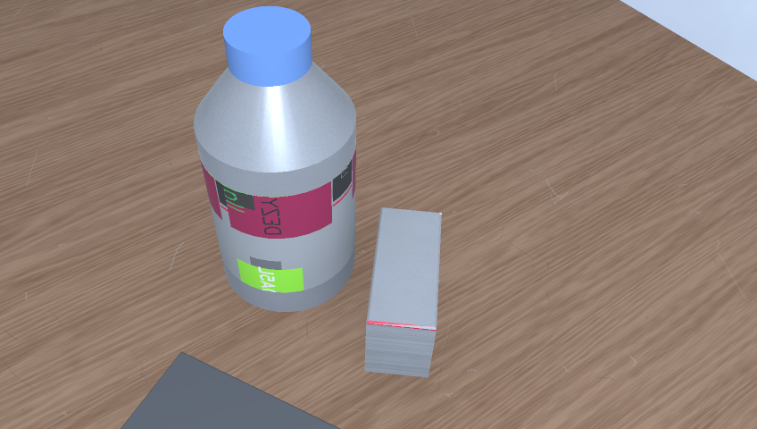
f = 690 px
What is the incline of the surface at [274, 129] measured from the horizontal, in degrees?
54 degrees
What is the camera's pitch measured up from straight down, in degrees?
42 degrees
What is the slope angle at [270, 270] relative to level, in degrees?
90 degrees
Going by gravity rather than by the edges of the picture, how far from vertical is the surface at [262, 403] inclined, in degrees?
90 degrees
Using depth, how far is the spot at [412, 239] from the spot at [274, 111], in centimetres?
8.5 cm
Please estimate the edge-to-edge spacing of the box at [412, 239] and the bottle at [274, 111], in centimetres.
1.1 cm
